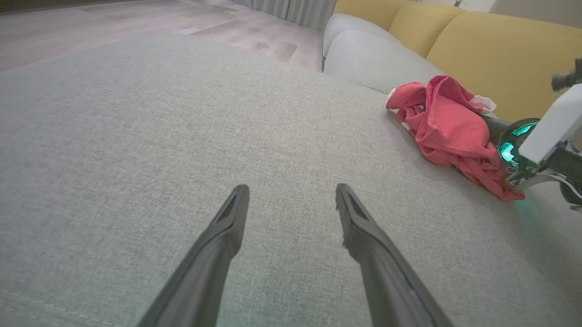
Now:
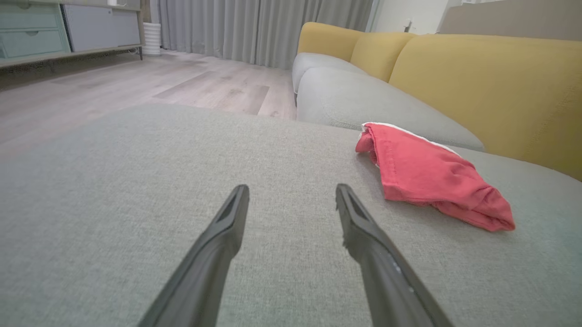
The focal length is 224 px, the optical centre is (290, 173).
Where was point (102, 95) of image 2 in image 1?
[128, 29]
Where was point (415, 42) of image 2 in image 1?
[463, 18]
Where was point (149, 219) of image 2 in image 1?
[182, 126]
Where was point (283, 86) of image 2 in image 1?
[312, 48]
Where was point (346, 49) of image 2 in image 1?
[387, 16]
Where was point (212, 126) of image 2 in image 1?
[243, 61]
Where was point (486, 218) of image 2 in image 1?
[501, 187]
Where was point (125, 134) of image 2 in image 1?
[159, 54]
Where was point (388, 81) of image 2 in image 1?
[426, 56]
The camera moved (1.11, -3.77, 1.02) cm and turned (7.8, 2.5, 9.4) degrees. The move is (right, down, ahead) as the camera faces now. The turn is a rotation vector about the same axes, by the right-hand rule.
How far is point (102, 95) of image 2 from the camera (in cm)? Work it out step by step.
Match in image 1: (128, 29)
Lens distortion: too large to triangulate
Depth ≈ 137.5 cm
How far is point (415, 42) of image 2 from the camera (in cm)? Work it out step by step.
Match in image 1: (463, 18)
Lens distortion: too large to triangulate
Depth ≈ 130.9 cm
